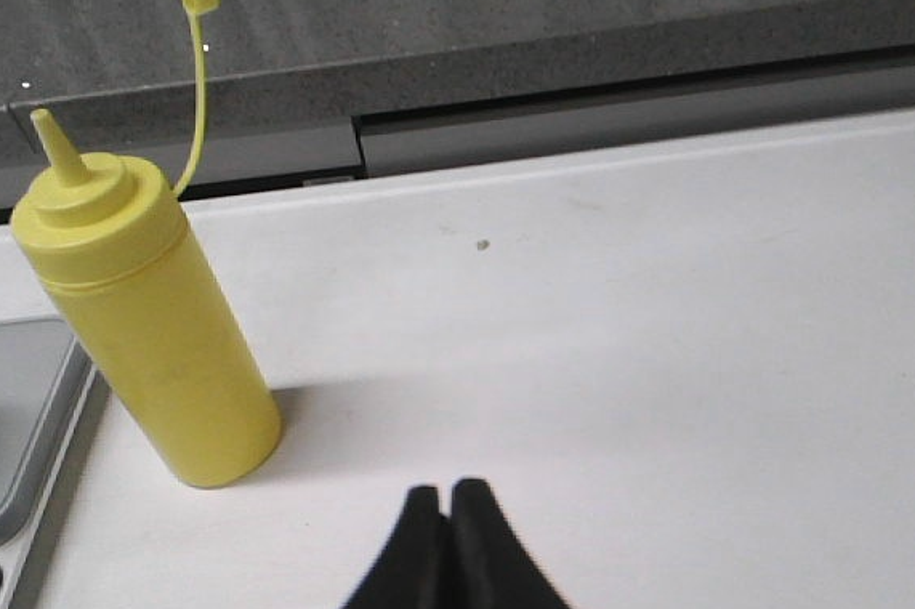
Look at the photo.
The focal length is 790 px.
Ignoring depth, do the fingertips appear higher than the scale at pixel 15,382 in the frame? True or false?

false

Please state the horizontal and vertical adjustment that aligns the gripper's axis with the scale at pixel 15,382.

23.8 cm left, then 10.7 cm down

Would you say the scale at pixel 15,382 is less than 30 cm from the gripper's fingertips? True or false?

false

